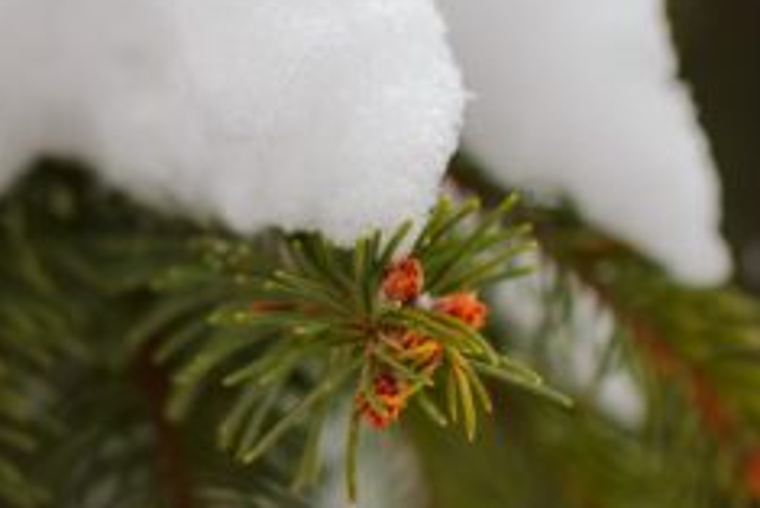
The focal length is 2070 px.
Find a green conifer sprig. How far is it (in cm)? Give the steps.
Pixel: (337, 331)
Edge pixels: (160, 360), (528, 270)
Span in the image = sqrt((528 - 160)^2 + (360 - 270)^2) = 379 px
Real span: about 4.5 cm
Distance from the camera = focal length * real span / span in the image = 2070 * 4.5 / 379 = 24.6 cm
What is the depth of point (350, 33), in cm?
24.7
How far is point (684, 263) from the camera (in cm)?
29.8
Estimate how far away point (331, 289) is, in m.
0.241
